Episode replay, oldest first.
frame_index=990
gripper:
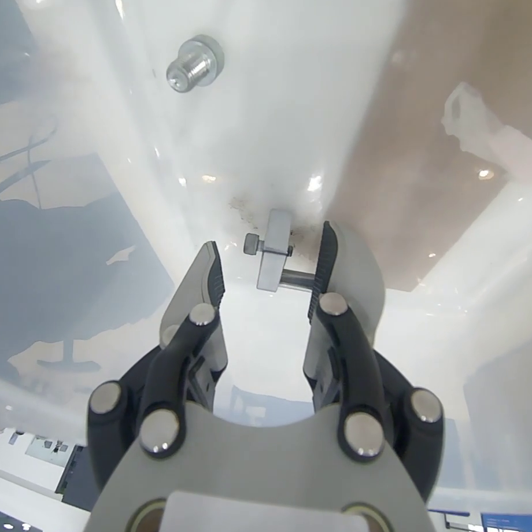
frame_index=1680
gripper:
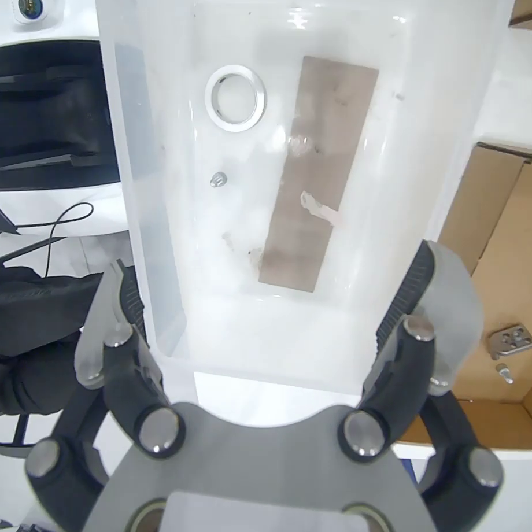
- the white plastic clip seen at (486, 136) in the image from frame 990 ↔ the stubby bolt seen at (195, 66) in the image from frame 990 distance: 97 mm.
